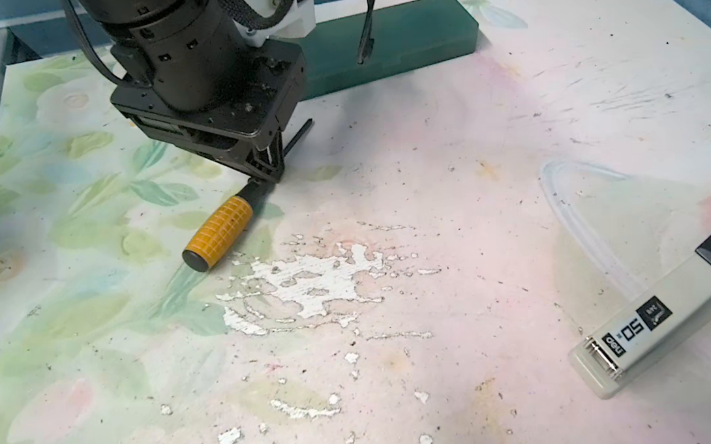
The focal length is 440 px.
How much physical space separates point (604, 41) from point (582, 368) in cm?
36.2

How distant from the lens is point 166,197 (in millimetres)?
361

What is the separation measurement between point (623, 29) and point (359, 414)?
47.5 cm

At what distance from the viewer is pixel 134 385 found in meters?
0.274

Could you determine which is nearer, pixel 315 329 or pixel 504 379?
pixel 504 379

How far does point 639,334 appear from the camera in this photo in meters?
0.222

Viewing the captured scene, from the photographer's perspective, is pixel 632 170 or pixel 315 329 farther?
pixel 632 170

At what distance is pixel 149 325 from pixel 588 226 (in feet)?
1.022

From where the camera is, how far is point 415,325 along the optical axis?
0.279 metres

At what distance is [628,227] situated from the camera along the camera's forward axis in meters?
0.310

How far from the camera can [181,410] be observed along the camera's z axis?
26.2 cm

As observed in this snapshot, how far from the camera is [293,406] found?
256mm

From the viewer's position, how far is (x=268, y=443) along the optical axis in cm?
24.6

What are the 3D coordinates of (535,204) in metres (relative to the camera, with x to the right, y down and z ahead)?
(0.142, -0.012, 0.329)

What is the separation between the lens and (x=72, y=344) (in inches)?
11.57

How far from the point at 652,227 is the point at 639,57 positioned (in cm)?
21.8

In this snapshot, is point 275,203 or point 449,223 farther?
point 275,203

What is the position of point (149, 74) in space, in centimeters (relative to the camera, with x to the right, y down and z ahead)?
(-10.5, -7.1, 25.0)

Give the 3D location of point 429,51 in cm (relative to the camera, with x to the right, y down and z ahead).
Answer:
(7.4, -15.3, 42.8)

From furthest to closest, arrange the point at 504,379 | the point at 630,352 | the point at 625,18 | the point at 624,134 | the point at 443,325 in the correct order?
the point at 625,18
the point at 624,134
the point at 443,325
the point at 504,379
the point at 630,352

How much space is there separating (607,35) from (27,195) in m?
0.558

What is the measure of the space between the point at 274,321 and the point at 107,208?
6.51 inches

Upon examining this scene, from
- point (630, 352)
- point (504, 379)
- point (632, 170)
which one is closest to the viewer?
point (630, 352)
